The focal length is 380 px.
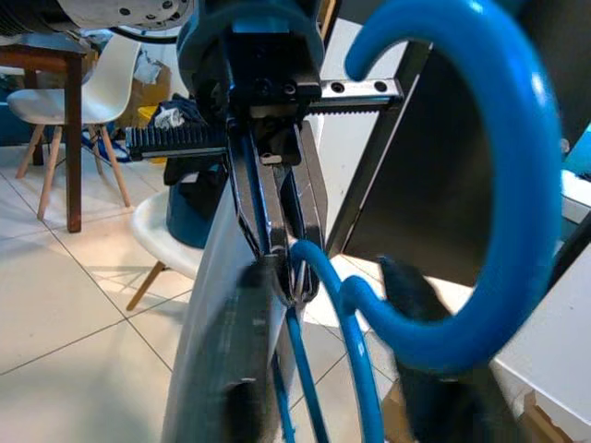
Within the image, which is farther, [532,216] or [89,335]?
[89,335]

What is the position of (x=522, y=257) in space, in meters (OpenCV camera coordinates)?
(0.041, 0.007, 0.067)

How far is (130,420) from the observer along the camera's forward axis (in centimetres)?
89.9

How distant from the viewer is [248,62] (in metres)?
0.13

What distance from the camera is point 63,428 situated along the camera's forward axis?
84.9 cm

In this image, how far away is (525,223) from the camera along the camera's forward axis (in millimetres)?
66

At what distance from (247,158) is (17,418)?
1.05 m

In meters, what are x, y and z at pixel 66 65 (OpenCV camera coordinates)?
(-0.685, -0.456, 1.119)

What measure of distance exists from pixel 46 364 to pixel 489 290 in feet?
3.86

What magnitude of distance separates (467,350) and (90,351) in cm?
117.0

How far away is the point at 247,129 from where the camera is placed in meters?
0.14

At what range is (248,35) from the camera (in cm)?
13.9

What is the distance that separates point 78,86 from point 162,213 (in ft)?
1.76

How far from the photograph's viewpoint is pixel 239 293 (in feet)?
0.24

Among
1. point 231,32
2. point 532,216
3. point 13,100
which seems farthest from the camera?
point 13,100

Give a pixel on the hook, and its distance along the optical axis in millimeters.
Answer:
[527, 185], 65 millimeters

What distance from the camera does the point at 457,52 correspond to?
0.233 feet

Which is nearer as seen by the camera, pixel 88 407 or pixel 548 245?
pixel 548 245
